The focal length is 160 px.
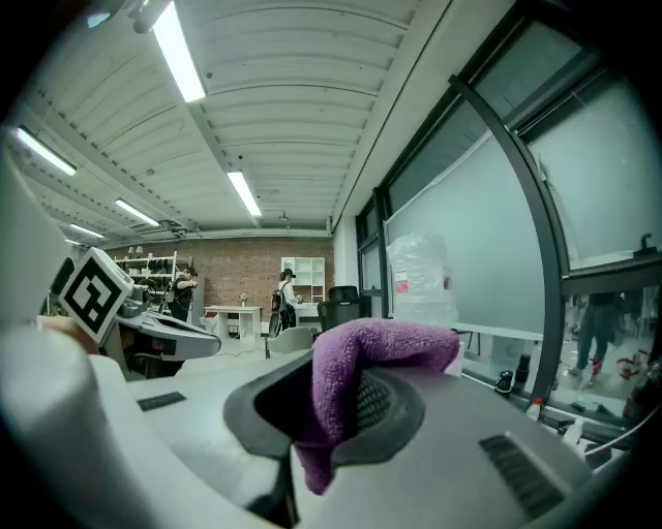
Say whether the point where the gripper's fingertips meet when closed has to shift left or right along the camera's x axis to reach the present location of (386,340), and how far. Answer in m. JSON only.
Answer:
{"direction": "right", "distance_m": 0.033}

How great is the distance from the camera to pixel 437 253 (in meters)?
0.56

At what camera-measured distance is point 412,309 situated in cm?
59.2

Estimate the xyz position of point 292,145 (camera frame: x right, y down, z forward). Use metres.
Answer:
(-0.480, -1.578, 1.619)

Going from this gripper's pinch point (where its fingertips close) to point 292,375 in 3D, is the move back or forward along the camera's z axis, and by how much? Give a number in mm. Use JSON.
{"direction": "back", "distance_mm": 35}

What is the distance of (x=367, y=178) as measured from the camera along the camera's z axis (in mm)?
1958

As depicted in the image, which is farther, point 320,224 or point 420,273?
point 320,224

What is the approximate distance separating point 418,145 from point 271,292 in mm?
3753

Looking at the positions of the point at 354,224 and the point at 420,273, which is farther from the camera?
the point at 354,224

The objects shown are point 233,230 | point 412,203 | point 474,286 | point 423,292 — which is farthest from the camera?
point 233,230

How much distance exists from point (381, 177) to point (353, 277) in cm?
171.4

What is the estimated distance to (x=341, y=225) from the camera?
3.11 metres

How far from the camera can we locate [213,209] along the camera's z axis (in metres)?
2.74

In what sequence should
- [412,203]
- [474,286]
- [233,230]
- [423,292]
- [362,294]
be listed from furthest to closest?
[233,230], [362,294], [412,203], [474,286], [423,292]

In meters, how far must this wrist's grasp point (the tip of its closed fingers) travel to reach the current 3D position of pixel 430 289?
0.59

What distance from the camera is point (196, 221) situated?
10.094 feet

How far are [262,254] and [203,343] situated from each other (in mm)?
3859

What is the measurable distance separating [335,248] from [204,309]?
358.5 centimetres

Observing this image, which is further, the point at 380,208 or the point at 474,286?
the point at 380,208

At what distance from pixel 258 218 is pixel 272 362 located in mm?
3775

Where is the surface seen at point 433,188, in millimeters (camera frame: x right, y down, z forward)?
(903, -722, 1129)

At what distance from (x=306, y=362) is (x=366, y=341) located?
40 mm

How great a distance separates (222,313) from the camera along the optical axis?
3.00 m

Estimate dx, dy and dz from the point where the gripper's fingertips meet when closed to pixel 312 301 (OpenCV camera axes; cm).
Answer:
(-40.0, 64.6, 343.5)

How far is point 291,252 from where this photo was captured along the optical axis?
375.3cm

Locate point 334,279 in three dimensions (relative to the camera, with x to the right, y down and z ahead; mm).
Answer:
(96, 207, 3716)

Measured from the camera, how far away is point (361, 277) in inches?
110.68
